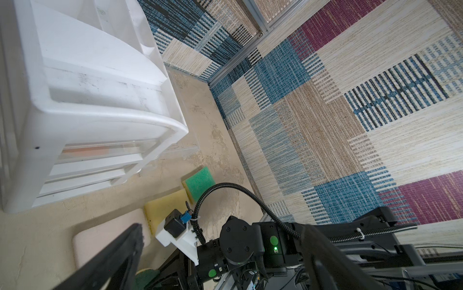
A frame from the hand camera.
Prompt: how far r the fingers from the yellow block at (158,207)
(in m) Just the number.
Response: 0.341

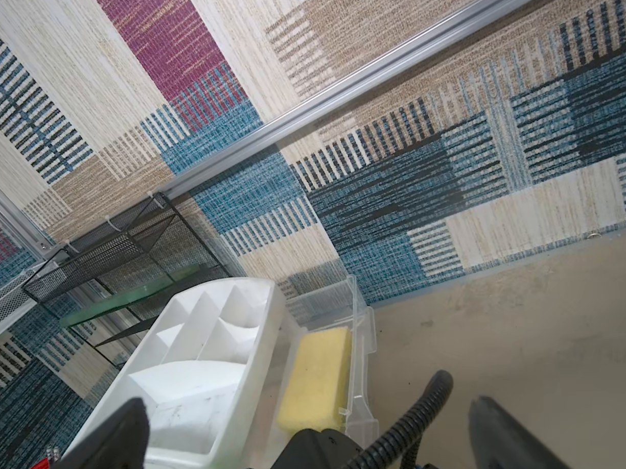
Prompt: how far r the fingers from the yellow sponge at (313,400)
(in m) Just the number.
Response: 0.315

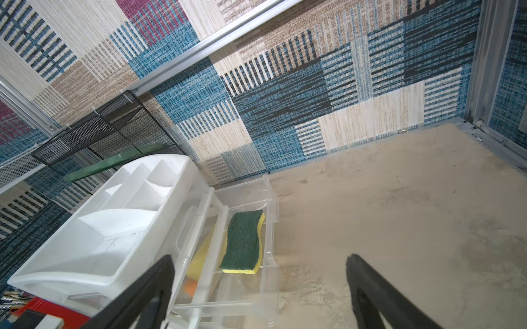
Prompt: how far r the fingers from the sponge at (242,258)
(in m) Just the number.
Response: 0.252

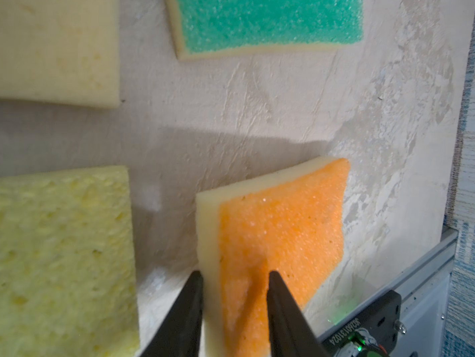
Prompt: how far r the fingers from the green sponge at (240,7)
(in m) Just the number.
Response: 0.115

